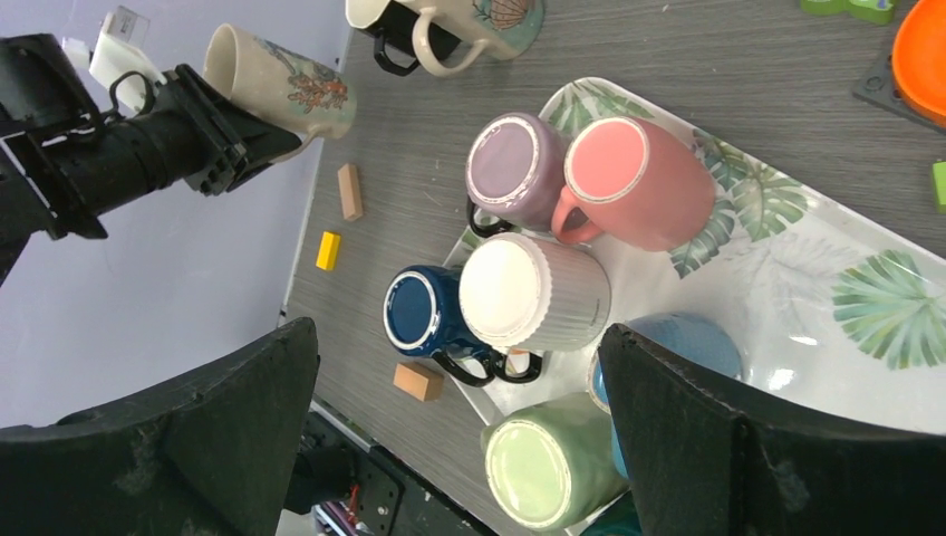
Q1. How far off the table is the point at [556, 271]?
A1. 90 mm.

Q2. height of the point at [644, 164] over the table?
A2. 109 mm.

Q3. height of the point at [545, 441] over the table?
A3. 98 mm.

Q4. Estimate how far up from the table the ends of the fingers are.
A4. 274 mm.

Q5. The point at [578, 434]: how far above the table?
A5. 79 mm.

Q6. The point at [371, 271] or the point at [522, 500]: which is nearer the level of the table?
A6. The point at [371, 271].

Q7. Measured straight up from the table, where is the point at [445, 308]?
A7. 85 mm.

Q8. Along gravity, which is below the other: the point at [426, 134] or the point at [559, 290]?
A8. The point at [426, 134].

